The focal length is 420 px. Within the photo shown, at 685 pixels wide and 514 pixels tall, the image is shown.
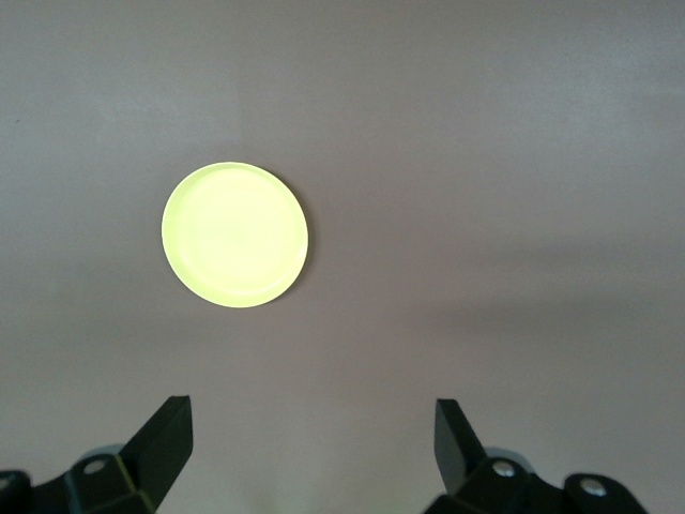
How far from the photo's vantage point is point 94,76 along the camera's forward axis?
1.637ft

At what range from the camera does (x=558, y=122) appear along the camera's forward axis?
49.1 centimetres

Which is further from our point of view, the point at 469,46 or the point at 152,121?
the point at 152,121

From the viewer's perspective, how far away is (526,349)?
0.56 metres

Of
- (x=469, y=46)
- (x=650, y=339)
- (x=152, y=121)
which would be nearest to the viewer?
(x=469, y=46)

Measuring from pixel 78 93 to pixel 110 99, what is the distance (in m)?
0.04

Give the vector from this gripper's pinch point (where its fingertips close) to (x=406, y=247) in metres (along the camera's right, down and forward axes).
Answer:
(0.089, -0.074, 0.368)

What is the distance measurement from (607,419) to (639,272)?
212 millimetres

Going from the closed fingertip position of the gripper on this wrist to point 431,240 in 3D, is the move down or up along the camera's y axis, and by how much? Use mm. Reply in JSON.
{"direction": "up", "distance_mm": 83}

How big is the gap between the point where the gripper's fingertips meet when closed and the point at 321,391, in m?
0.44

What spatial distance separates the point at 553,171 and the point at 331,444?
0.48 metres

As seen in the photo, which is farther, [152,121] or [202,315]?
[202,315]

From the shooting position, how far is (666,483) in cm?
59.1

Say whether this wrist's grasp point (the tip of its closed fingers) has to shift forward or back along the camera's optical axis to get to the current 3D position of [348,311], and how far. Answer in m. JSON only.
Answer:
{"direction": "forward", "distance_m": 0.390}

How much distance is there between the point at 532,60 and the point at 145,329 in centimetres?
60.1

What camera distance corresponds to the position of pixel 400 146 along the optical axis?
1.654ft

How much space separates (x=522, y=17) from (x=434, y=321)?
0.38 m

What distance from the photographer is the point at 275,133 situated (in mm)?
506

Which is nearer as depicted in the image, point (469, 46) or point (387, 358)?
point (469, 46)

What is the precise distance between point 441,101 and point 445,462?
0.45 metres

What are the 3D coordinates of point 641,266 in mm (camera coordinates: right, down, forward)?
(380, 10, 525)

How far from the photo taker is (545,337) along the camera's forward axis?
551 millimetres

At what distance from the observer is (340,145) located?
1.662 ft

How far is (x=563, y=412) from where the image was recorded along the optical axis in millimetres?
574

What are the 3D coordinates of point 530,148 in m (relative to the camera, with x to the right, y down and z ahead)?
(0.224, -0.134, 0.499)

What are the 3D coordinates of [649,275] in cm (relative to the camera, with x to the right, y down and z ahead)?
(39.1, 2.2, 52.7)

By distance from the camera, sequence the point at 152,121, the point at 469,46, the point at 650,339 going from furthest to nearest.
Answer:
the point at 650,339 → the point at 152,121 → the point at 469,46
